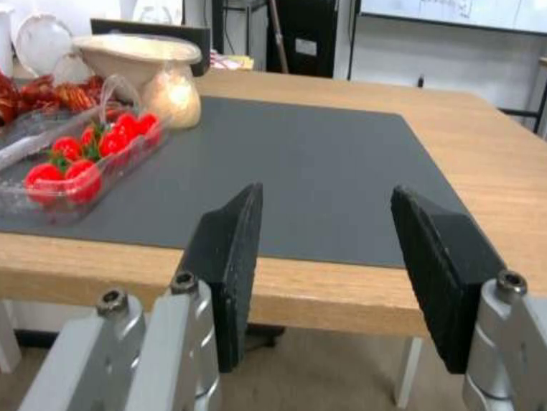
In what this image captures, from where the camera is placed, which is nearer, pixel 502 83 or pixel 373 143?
pixel 373 143

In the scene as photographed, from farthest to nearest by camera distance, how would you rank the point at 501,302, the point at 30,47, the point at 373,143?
the point at 30,47
the point at 373,143
the point at 501,302

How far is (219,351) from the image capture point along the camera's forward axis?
9.1cm

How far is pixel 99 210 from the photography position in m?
0.325

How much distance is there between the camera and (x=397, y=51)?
278.6 centimetres

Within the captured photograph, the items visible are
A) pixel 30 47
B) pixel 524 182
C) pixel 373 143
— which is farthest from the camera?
pixel 30 47

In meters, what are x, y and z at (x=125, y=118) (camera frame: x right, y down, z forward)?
(-0.171, -0.077, 0.421)

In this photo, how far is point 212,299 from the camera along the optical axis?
0.285 feet

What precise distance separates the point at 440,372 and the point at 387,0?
1.982m

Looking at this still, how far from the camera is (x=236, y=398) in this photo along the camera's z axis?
1.079 m

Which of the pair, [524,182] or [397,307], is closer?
[397,307]

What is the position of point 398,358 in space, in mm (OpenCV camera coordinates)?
(442, 406, 1209)

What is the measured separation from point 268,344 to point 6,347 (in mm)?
798

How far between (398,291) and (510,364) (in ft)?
0.585

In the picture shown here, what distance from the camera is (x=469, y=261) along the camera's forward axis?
0.087 meters

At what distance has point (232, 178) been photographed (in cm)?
38.6

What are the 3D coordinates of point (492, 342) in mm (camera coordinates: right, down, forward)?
(51, 24, 78)

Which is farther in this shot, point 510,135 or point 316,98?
point 316,98

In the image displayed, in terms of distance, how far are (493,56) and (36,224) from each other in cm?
330.7

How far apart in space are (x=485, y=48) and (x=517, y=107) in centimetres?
51.5

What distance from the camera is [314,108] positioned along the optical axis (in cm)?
61.8

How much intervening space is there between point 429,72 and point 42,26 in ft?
9.379

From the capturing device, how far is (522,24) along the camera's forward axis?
2424 millimetres
